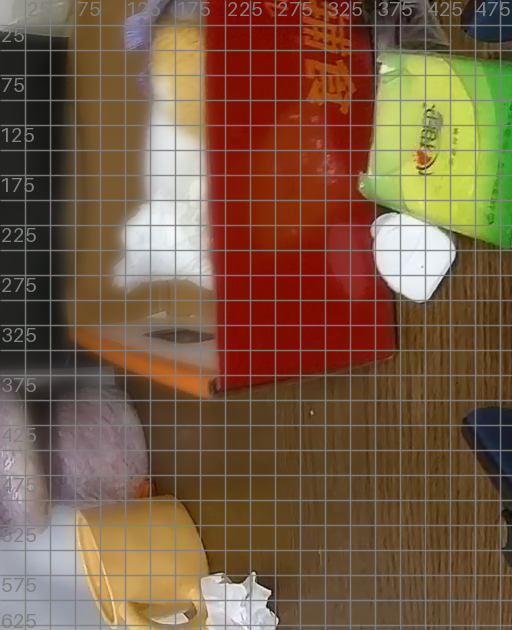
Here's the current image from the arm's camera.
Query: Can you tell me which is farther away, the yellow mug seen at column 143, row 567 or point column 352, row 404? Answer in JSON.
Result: {"result": "yellow mug seen at column 143, row 567"}
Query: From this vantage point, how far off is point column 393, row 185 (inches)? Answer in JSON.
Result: {"result_in": 6.7}
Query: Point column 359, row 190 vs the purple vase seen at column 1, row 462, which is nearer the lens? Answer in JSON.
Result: {"result": "point column 359, row 190"}
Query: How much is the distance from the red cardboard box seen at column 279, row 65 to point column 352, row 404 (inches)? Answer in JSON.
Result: {"result_in": 5.3}
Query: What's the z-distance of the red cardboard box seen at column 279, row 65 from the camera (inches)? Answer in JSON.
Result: {"result_in": 6.6}
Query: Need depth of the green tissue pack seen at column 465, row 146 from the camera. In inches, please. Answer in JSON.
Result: {"result_in": 5.6}
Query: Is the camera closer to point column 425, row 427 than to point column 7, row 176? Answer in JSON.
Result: {"result": true}
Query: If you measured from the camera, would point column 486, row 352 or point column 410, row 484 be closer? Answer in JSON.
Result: {"result": "point column 486, row 352"}
